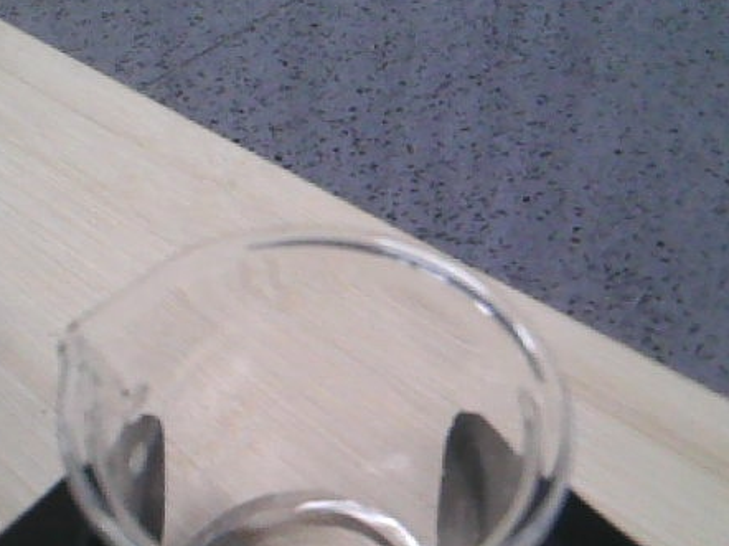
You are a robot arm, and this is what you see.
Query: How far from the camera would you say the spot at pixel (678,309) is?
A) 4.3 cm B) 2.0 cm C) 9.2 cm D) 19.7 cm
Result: D
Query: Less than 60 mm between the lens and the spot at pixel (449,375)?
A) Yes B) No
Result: B
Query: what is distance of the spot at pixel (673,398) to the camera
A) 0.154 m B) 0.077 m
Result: A
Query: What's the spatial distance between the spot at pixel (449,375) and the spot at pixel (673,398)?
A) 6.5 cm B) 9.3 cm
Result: A
